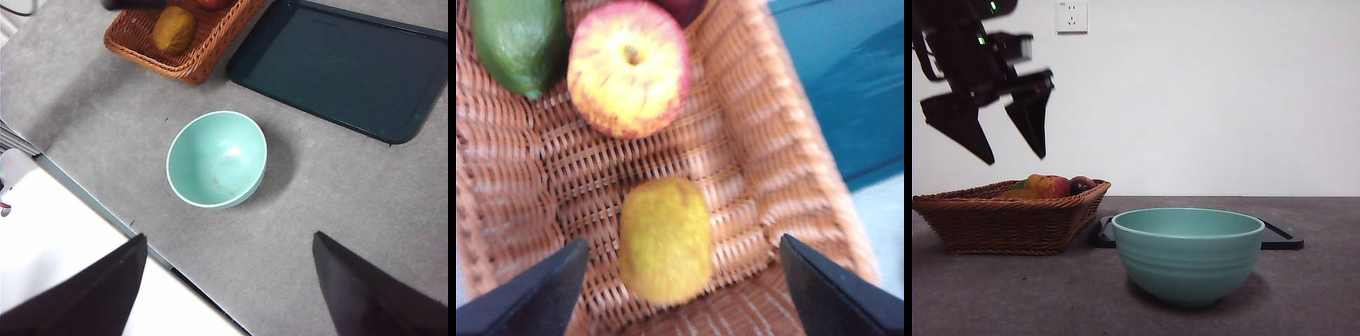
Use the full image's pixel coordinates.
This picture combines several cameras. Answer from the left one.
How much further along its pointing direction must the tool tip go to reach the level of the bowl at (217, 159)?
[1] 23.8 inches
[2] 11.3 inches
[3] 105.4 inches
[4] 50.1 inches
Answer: 2
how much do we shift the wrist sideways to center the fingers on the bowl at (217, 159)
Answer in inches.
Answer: 0.7 inches to the left.
